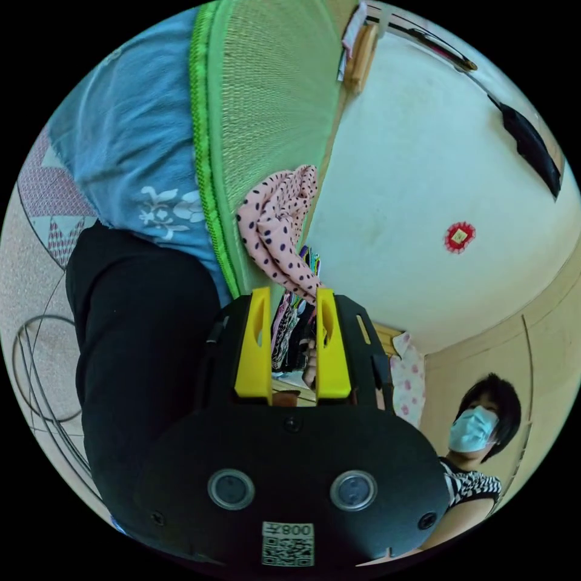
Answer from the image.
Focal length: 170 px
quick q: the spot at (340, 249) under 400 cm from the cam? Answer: yes
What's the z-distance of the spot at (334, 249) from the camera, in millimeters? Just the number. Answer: 1676
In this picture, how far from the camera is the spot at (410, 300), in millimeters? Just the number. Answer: 1831
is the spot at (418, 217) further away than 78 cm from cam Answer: yes
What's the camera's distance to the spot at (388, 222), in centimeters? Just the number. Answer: 122.9
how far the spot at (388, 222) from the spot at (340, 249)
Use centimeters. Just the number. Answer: 54.7
